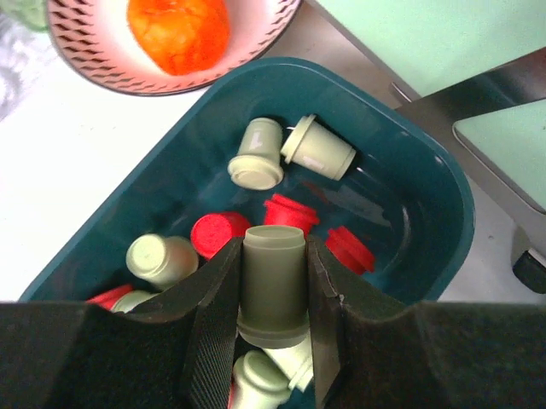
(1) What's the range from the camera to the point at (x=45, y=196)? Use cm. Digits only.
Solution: 25
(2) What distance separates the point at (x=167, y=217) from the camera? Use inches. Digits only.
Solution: 8
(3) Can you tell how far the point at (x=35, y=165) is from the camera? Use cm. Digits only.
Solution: 26
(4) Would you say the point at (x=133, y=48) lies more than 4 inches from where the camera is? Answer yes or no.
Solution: Yes
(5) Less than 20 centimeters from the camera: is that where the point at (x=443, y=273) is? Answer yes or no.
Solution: Yes
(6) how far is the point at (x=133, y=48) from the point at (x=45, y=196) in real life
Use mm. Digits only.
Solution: 133
